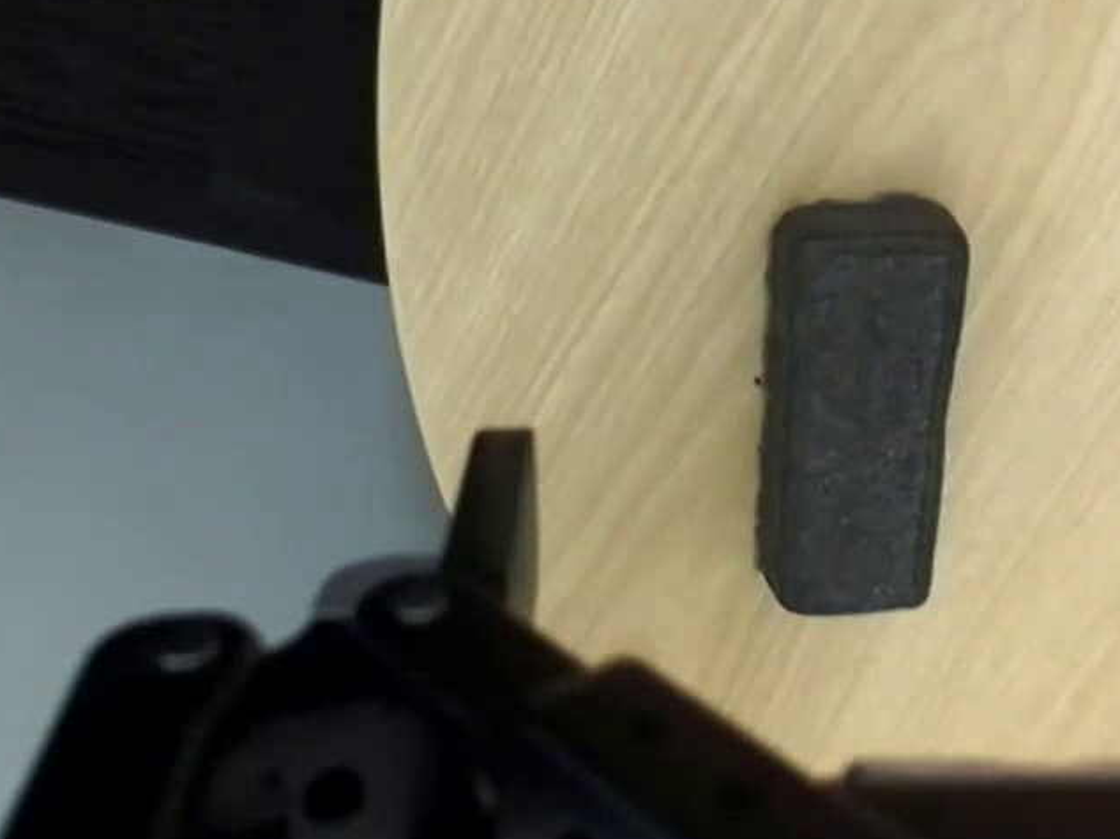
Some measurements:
**Question:** Check whether the width of the duster is under 0.1 metres.
**Answer:** yes

**Question:** Give me the longest visible dimension of the duster. Use m. A rough figure will do. Leave out the unit.
**Answer:** 0.12

**Question:** Depth of the duster from the viewer (m)? A rough figure will do. Leave out the unit.
**Answer:** 0.35

